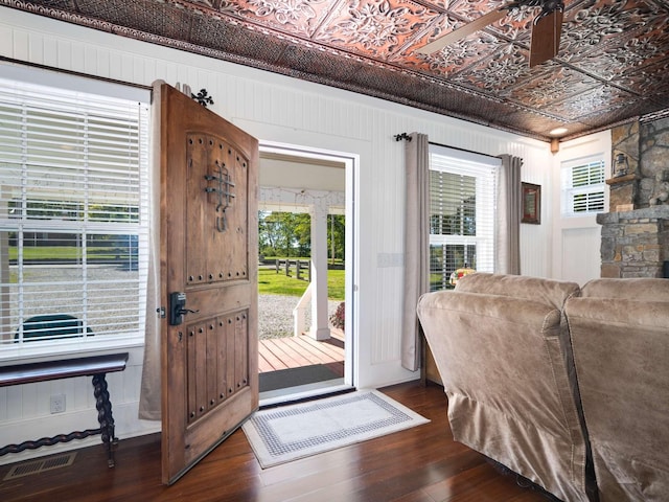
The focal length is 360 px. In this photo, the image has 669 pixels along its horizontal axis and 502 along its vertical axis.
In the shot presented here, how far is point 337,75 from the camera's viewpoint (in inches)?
122

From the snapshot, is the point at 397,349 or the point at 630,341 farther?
the point at 397,349

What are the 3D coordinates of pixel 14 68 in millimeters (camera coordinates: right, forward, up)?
(-1923, 2146, 1095)

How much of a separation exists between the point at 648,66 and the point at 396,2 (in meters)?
2.38

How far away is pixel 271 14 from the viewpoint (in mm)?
2266

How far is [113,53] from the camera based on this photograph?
241cm

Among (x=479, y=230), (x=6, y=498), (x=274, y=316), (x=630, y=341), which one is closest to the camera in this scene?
(x=630, y=341)

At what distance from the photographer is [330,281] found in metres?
7.51

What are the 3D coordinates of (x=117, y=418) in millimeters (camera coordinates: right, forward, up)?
(-1483, 2445, -1147)

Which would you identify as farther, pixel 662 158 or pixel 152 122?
pixel 662 158

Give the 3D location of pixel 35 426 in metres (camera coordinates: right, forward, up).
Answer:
(-1.87, 2.23, -1.09)

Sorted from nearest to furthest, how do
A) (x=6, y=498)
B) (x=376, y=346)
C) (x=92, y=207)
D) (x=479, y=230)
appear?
1. (x=6, y=498)
2. (x=92, y=207)
3. (x=376, y=346)
4. (x=479, y=230)

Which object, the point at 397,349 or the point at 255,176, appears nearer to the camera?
the point at 255,176

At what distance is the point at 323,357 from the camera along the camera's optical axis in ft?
14.8

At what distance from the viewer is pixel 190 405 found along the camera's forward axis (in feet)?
7.04

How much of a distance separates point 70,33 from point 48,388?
7.44 ft

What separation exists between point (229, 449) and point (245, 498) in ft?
1.72

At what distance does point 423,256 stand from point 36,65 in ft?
10.6

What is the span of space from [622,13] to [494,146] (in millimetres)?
2113

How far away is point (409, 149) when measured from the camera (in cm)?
359

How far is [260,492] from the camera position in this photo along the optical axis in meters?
1.91

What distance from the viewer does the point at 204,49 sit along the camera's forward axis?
2627 mm

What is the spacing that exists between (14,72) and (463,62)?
3.11 m
